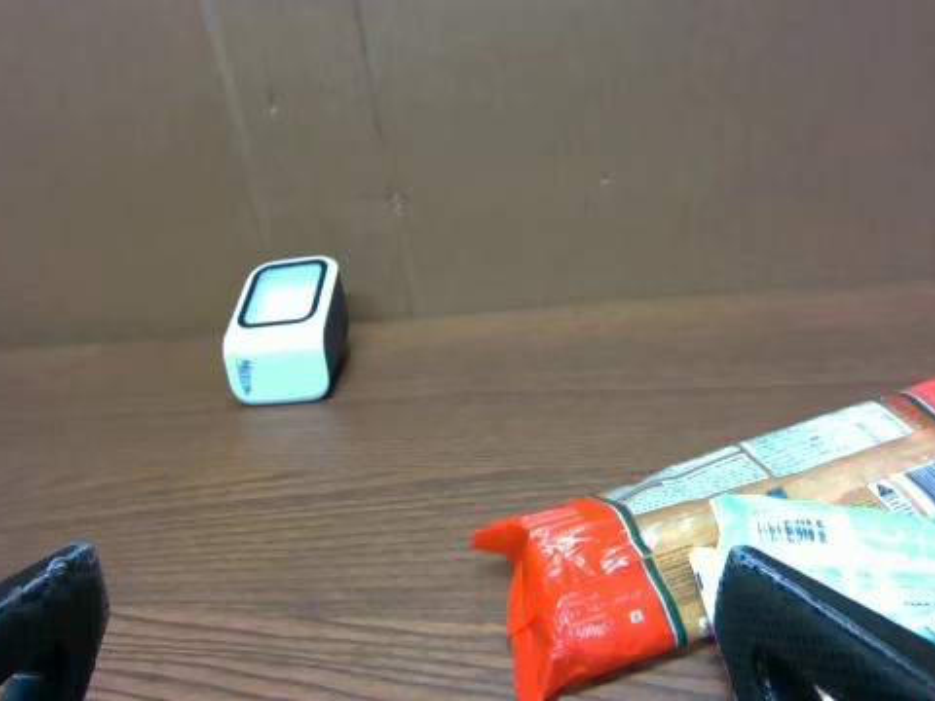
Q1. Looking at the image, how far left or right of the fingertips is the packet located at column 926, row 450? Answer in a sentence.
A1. The left/right gap between the gripper fingers and the packet located at column 926, row 450 measures 253 millimetres right.

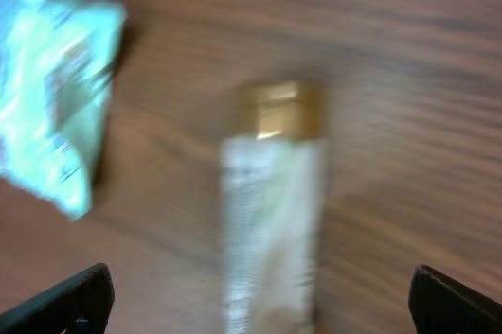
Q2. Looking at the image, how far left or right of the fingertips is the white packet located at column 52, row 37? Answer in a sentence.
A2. The left/right gap between the gripper fingers and the white packet located at column 52, row 37 measures 120 millimetres left.

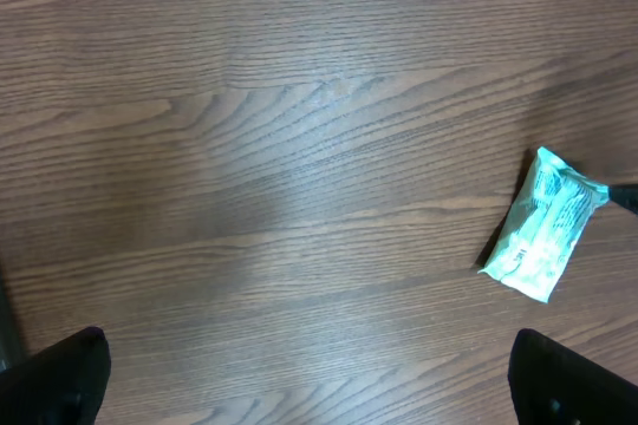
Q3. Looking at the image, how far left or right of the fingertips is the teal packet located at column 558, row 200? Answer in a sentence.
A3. The left/right gap between the gripper fingers and the teal packet located at column 558, row 200 measures 240 millimetres right.

